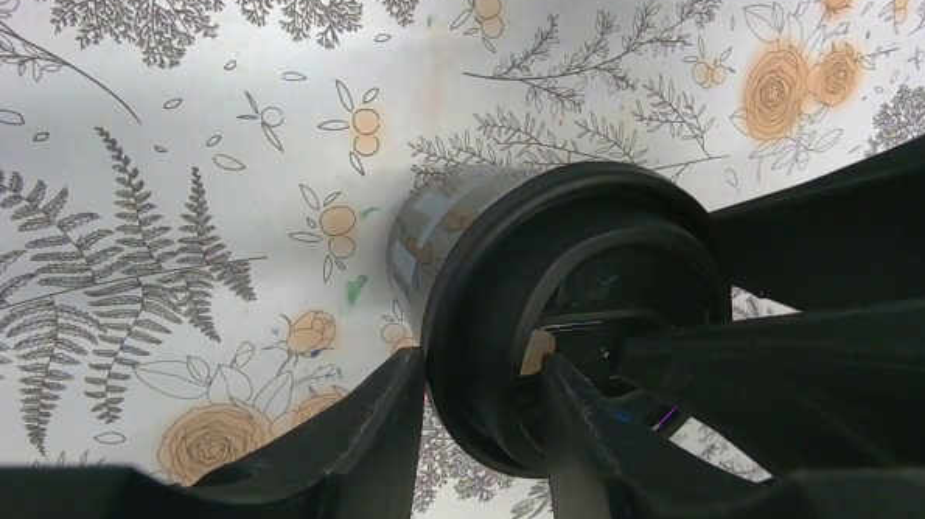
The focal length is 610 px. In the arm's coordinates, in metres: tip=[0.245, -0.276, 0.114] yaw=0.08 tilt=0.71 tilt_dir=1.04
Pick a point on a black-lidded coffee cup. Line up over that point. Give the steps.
Black-lidded coffee cup: pixel (516, 264)
Where the gripper would land: (479, 366)
Gap right in the picture ≈ 0.006 m
Gap up in the picture ≈ 0.027 m
Picture right, in the arm's axes = (cos(yaw), sin(yaw)) = (cos(0.08), sin(0.08)) = (0.997, 0.080)
Picture up, in the arm's axes = (-sin(yaw), cos(yaw)) = (-0.080, 0.997)
Move = gap right · picture right + gap up · picture up = 0.006 · (0.997, 0.080) + 0.027 · (-0.080, 0.997) = (0.004, 0.027) m
Goal = tip + move = (0.245, -0.276) + (0.004, 0.027) = (0.249, -0.249) m
Length of the move = √(0.004² + 0.027²) = 0.027 m
Already lined up (within 0.02 m)? 0.027 ≥ 0.02, so no
